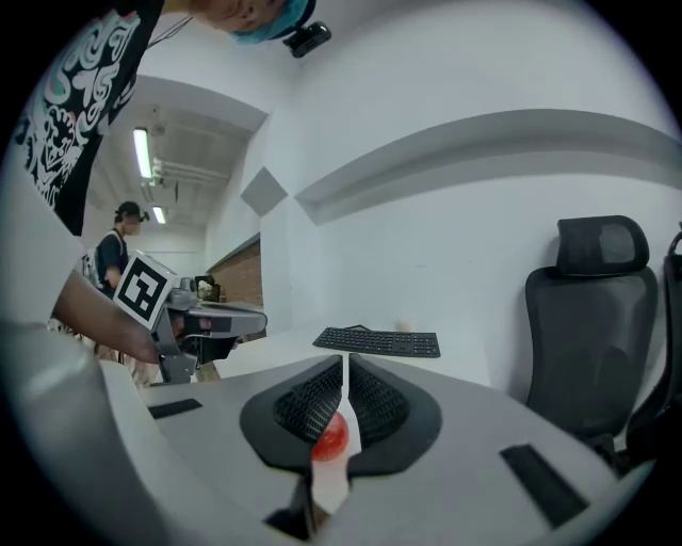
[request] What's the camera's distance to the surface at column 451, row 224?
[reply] 50.7 centimetres
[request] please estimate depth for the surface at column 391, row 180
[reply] 64.4 centimetres
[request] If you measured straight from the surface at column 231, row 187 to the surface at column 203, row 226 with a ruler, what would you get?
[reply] 326.6 centimetres
